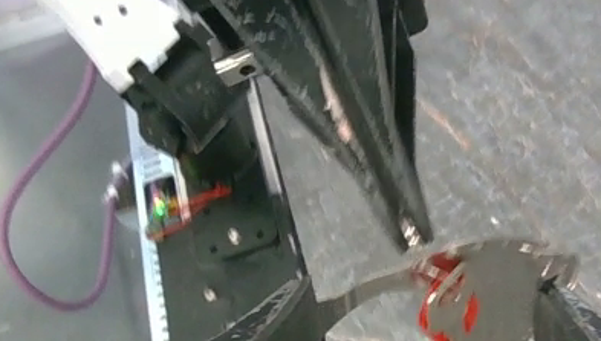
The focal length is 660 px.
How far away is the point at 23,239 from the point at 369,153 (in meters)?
0.52

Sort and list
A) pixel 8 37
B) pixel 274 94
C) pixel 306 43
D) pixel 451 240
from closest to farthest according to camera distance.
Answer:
pixel 306 43, pixel 451 240, pixel 274 94, pixel 8 37

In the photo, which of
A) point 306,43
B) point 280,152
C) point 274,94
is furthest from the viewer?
point 274,94

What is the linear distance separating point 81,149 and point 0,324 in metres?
0.18

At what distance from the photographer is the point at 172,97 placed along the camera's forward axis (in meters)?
0.50

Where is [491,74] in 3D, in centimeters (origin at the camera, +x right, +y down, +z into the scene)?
(18.4, -9.3, 62.1)

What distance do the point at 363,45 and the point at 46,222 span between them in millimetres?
521

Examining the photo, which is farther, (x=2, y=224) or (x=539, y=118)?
(x=2, y=224)

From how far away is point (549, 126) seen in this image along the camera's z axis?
57.1 centimetres

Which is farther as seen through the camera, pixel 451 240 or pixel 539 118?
pixel 539 118

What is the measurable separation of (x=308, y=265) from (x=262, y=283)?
0.04 m

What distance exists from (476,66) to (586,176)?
16.1cm

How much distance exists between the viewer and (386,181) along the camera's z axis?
0.661 feet

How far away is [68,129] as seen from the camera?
70.6 centimetres

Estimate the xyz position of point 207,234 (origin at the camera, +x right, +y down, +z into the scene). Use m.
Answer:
(-0.076, 0.055, 0.584)

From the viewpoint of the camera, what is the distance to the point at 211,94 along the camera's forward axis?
0.52m

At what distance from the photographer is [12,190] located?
0.68 m

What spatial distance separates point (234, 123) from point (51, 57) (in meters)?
0.29

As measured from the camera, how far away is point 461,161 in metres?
0.57

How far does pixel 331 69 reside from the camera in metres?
0.20

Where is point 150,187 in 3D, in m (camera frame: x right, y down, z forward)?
(-0.132, 0.016, 0.638)

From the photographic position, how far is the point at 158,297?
0.57m

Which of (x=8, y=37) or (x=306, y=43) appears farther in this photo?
(x=8, y=37)
